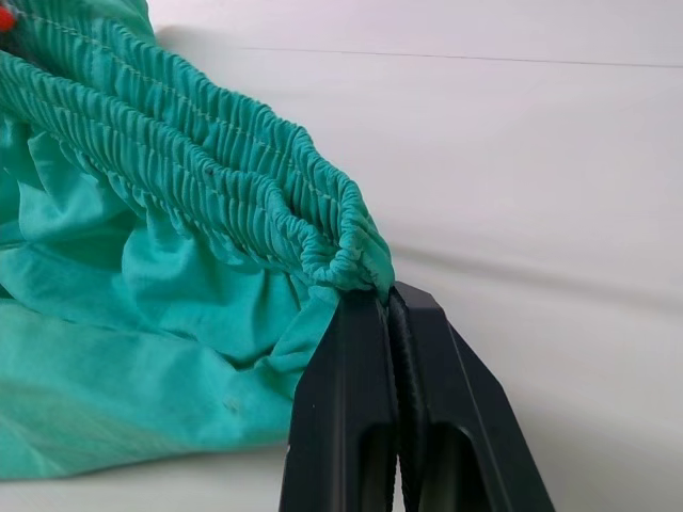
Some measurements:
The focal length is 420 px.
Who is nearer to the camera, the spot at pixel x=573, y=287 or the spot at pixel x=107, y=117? spot at pixel x=107, y=117
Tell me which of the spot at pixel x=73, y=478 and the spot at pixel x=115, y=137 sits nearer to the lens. spot at pixel x=115, y=137
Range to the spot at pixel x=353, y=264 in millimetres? 81
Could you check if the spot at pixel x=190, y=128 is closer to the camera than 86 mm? no
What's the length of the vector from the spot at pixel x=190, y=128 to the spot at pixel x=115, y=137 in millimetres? 25
